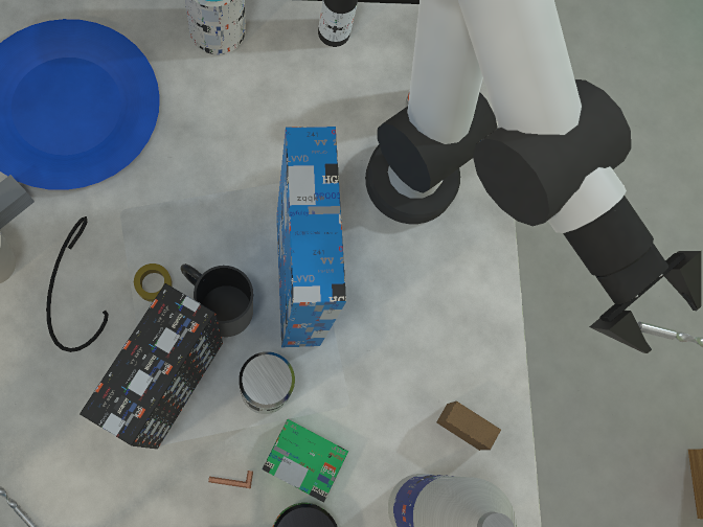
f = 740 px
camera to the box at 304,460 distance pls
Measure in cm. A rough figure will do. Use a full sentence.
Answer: The box at 304,460 lies at roughly 94 centimeters from the camera.
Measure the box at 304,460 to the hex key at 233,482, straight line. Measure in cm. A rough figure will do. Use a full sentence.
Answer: Measured point to point, the box at 304,460 and the hex key at 233,482 are 10 centimeters apart.
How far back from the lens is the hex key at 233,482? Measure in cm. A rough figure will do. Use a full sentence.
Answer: The image puts the hex key at 233,482 at a depth of 94 centimeters.
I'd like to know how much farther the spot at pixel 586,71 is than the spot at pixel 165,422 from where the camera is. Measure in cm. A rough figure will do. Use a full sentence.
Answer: In this image, the spot at pixel 586,71 is behind the spot at pixel 165,422 by roughly 133 centimeters.
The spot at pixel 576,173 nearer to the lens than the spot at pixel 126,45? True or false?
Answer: true
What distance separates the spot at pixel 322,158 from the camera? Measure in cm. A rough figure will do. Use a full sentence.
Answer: The camera sees the spot at pixel 322,158 at a depth of 76 centimeters.
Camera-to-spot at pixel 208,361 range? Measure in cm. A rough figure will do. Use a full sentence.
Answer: Measured from the camera, the spot at pixel 208,361 is 95 centimeters away.
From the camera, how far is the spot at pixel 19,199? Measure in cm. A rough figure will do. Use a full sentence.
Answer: The camera sees the spot at pixel 19,199 at a depth of 97 centimeters.
